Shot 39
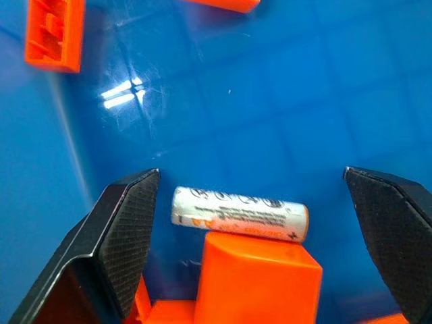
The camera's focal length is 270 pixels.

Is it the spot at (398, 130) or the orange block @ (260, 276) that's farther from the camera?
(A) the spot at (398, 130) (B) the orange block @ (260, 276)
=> (A) the spot at (398, 130)
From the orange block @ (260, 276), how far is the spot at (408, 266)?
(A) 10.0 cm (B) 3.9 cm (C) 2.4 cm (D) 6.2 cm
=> (B) 3.9 cm
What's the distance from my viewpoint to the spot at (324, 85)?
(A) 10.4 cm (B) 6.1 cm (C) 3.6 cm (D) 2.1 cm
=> (A) 10.4 cm
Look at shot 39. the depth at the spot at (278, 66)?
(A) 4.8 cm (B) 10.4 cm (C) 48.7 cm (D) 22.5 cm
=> (B) 10.4 cm
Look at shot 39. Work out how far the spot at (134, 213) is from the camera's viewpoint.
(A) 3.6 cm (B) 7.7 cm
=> (B) 7.7 cm
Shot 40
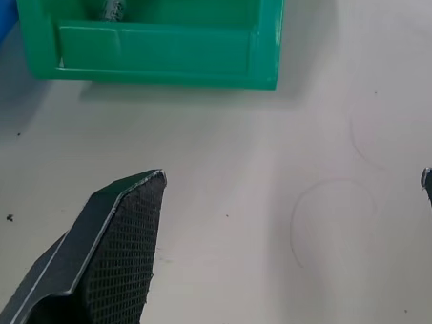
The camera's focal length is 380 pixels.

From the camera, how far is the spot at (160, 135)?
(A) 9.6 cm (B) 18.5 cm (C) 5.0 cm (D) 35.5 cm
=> (B) 18.5 cm
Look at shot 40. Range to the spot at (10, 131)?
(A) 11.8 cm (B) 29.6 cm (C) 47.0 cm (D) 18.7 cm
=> (D) 18.7 cm
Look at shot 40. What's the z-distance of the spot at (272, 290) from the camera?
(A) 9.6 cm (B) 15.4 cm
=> (B) 15.4 cm
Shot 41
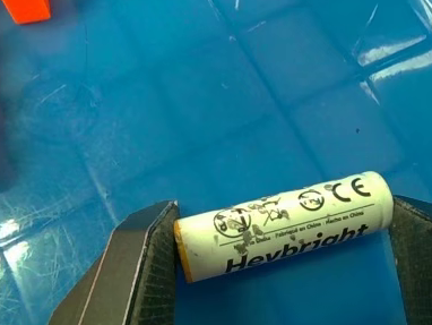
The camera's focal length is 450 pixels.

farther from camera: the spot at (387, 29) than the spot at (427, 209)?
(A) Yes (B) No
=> (A) Yes
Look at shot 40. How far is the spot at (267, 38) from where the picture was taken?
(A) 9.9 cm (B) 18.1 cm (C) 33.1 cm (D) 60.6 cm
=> (B) 18.1 cm
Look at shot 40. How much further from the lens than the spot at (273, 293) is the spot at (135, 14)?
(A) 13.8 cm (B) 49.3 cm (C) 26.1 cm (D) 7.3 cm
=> (D) 7.3 cm
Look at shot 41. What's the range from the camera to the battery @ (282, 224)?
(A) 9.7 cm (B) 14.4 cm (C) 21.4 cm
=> (A) 9.7 cm
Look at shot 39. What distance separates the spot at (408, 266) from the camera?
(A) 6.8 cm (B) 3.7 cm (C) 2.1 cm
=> (A) 6.8 cm
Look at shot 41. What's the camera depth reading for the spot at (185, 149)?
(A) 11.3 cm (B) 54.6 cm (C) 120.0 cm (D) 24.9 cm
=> (A) 11.3 cm
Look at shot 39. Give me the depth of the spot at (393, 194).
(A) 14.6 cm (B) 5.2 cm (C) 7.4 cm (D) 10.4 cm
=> (C) 7.4 cm
